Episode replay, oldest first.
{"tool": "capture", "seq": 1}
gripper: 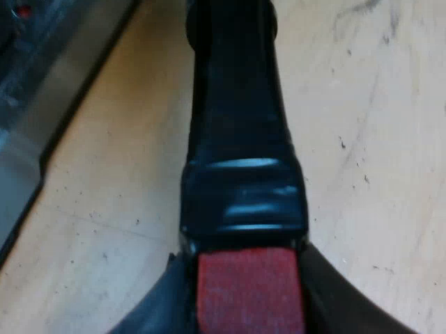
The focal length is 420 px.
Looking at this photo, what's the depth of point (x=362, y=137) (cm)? 27.9 cm
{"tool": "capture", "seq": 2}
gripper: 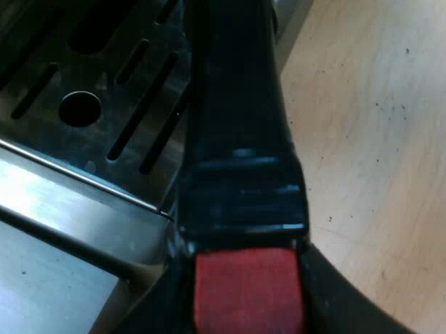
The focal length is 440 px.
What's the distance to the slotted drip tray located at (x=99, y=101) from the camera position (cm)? 20.5 cm
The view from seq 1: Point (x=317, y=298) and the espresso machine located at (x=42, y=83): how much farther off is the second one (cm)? 14.9 cm
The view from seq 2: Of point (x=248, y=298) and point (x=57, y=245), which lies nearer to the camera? Point (x=248, y=298)
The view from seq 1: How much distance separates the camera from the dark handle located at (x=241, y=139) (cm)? 9.7 cm
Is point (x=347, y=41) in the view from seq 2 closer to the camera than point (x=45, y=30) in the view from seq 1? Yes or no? No
